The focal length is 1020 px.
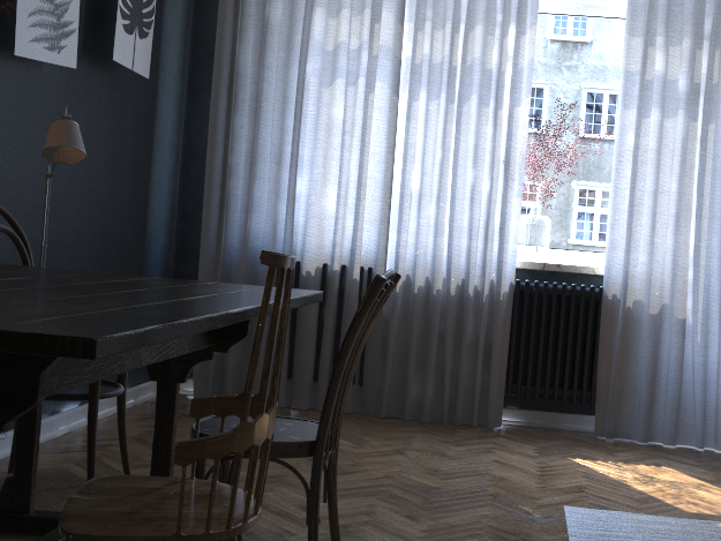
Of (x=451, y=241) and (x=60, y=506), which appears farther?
(x=451, y=241)

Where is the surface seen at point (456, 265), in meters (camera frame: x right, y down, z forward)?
(0.47, -0.02, 5.02)

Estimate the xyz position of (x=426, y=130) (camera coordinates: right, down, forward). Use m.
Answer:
(0.33, -0.69, 5.03)

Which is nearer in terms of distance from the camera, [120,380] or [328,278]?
[120,380]

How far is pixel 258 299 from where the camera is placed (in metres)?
2.46

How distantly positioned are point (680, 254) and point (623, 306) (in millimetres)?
370

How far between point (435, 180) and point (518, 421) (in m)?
1.30

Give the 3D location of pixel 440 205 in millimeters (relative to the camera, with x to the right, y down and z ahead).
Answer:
(393, -319, 5022)

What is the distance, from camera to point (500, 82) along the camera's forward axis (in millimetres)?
4947

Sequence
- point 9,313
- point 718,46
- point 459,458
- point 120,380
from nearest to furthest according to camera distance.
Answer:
1. point 9,313
2. point 120,380
3. point 459,458
4. point 718,46

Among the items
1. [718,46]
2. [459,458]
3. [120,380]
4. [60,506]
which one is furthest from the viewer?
[718,46]

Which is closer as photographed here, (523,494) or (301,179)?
(523,494)

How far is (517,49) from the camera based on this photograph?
4946 millimetres

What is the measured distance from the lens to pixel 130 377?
5040 mm

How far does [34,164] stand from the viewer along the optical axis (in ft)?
12.8

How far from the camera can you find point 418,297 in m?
5.05

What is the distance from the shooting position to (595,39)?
17.4ft

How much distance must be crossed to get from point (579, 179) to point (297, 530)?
289 centimetres

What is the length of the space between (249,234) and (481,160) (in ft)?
4.05

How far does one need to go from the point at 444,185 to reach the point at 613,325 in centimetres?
108

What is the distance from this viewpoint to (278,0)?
205 inches

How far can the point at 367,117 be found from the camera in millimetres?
5088

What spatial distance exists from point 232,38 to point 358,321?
3.16m
